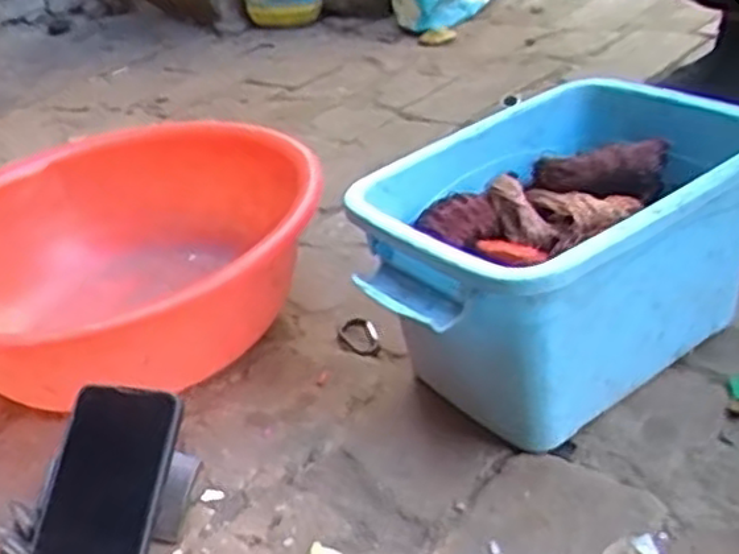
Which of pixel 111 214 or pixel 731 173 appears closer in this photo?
pixel 731 173

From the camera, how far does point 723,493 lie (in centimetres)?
51.8

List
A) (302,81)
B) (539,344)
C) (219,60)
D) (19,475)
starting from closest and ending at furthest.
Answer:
(539,344) → (19,475) → (302,81) → (219,60)

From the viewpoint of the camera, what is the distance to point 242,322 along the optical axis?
0.662 m

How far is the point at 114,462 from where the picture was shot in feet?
1.709

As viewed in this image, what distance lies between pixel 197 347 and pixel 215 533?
14.7cm

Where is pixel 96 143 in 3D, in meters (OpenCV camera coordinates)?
(-0.269, -0.132, 0.843)

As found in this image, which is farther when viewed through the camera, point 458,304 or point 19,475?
point 19,475

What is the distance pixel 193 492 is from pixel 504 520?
0.214 metres

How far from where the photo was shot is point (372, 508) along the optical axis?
0.558 meters

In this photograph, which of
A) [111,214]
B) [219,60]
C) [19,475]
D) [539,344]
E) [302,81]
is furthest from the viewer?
[219,60]

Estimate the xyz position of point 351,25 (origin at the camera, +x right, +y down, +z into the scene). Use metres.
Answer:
(-0.031, -0.438, 1.487)

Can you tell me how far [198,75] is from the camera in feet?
4.567

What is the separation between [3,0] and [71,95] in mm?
468

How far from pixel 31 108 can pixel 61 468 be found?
101.5 centimetres

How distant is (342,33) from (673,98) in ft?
3.118

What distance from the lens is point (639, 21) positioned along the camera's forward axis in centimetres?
120.8

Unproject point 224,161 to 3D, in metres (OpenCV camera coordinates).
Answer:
(-0.140, -0.112, 0.826)

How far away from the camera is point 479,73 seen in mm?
1176

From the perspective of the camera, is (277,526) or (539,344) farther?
(277,526)

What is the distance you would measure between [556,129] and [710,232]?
150mm

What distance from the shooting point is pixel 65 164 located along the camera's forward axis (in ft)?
2.716

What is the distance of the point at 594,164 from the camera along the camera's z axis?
2.042 ft
